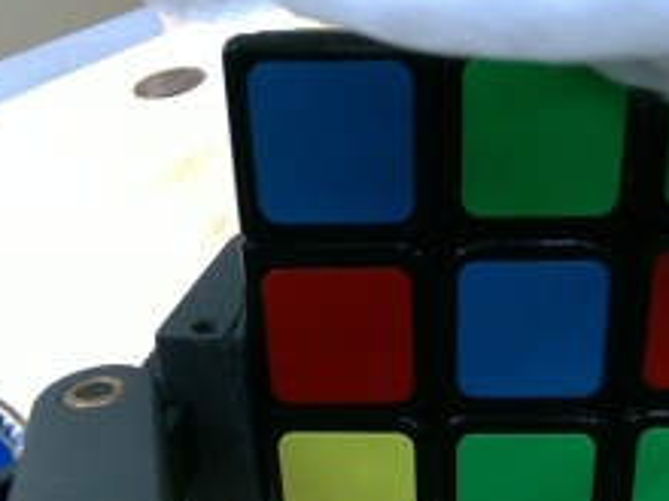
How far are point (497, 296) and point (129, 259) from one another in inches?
10.44

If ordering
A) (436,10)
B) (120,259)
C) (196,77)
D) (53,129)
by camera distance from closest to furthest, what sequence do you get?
(436,10) < (120,259) < (53,129) < (196,77)

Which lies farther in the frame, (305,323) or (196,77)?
(196,77)

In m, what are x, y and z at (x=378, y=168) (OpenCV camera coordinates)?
(0.005, -0.009, 0.069)

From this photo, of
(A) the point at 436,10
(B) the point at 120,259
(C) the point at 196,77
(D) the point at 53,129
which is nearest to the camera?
(A) the point at 436,10

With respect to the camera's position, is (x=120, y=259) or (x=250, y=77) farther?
(x=120, y=259)

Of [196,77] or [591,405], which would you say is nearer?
[591,405]

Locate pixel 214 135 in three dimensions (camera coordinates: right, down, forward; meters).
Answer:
(-0.067, -0.067, 0.397)

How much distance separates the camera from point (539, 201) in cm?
6.7

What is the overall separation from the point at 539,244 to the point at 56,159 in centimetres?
38.1

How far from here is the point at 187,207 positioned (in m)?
0.339

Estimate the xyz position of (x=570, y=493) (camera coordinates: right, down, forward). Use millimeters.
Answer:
(28, 29, 75)

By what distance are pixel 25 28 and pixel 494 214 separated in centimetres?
168.5

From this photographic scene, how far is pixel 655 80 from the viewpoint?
6.0 centimetres

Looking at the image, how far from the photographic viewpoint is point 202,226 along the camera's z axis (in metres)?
0.324

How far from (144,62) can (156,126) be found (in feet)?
0.354

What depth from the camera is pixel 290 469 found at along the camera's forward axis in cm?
8.1

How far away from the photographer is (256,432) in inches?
3.11

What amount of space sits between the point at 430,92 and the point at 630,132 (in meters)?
0.021

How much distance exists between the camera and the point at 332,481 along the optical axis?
80mm

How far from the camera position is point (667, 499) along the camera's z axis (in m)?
0.073

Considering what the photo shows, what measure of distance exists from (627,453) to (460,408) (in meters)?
0.020

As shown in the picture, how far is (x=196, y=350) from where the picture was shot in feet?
0.243
